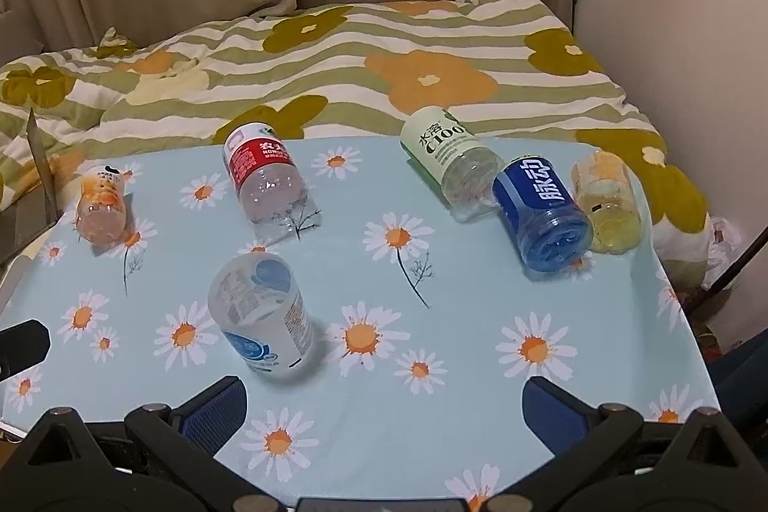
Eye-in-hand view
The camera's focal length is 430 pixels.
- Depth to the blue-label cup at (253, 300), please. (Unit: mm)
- about 283 millimeters
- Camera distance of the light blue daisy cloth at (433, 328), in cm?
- about 32.7 centimeters
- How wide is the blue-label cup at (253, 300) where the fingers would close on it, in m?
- about 0.055 meters
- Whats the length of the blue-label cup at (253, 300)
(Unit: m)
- about 0.086 meters
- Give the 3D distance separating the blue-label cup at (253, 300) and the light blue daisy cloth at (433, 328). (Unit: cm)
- about 13.6 centimeters
